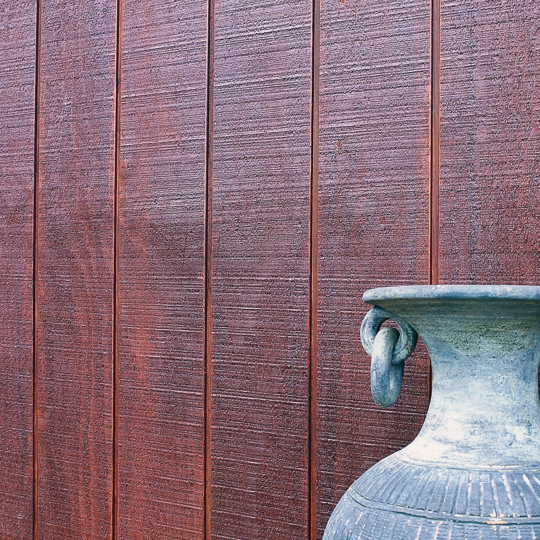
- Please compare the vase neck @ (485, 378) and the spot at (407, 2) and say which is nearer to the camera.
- The vase neck @ (485, 378) sits closer.
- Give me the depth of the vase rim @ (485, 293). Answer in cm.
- Around 104.1 cm.
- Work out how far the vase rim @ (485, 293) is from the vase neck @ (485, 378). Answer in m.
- Around 0.118 m, point to point.
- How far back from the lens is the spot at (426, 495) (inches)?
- Close to 41.3 in.
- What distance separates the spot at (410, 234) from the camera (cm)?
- The spot at (410, 234) sits about 137.5 cm away.
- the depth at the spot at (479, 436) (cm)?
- Roughly 110.3 cm.
